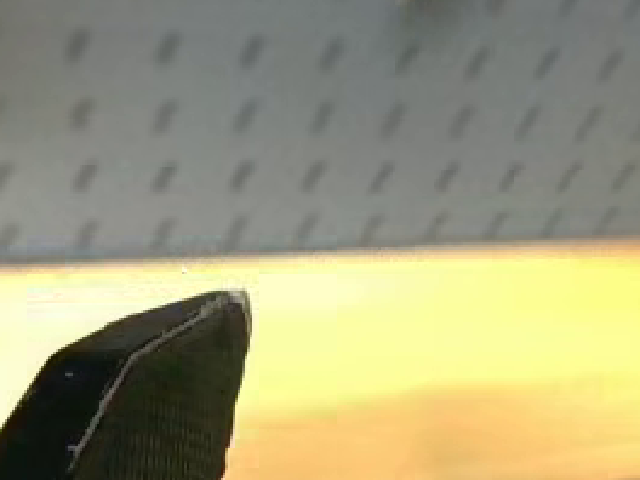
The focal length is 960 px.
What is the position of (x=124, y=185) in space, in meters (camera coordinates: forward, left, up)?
(0.327, 0.062, 0.018)

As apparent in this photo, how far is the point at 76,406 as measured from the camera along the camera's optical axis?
2.97 inches

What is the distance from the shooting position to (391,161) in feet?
1.098

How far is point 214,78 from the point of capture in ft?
0.980

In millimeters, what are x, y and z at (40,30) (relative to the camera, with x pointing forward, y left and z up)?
(281, 76, 58)

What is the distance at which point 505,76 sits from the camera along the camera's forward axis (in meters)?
0.313

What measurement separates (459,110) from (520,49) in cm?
3.0

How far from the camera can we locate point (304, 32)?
0.290 m

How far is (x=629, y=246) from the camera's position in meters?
0.390

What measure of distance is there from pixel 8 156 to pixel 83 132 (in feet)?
0.081

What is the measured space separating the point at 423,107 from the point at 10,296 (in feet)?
0.491

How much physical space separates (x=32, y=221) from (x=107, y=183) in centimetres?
3.0

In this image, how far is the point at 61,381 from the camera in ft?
0.260

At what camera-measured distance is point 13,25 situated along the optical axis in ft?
0.917

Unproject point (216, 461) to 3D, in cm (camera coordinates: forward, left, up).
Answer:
(9.9, 1.0, -2.2)

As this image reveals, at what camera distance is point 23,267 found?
1.137ft
